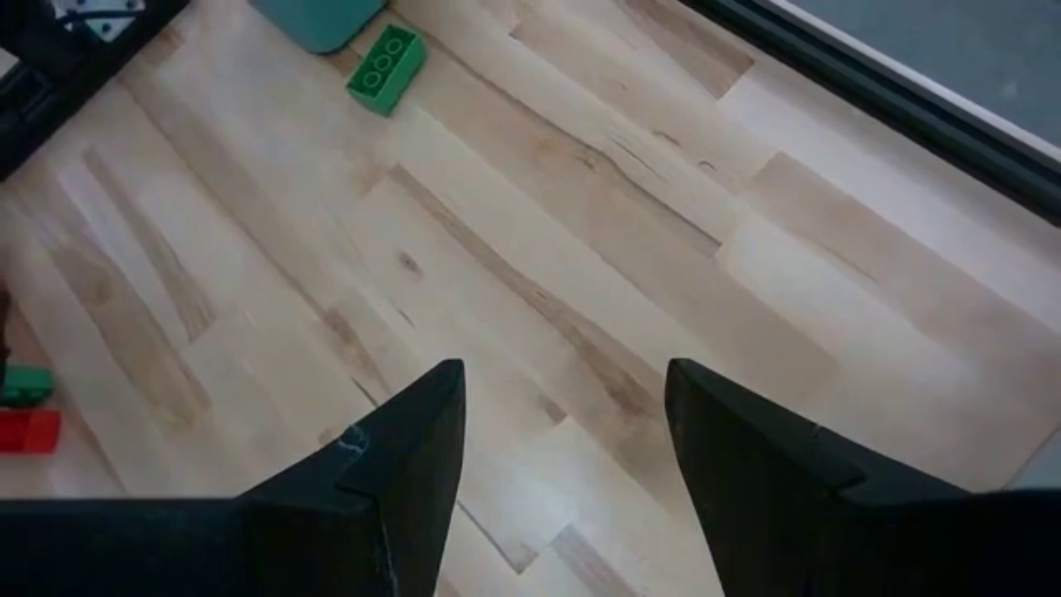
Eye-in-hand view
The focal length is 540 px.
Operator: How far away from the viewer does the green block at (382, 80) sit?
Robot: Somewhere near 40.8 centimetres.
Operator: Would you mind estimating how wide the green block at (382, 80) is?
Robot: roughly 4.0 centimetres
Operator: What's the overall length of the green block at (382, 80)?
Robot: I'd put the green block at (382, 80) at 7.1 centimetres.
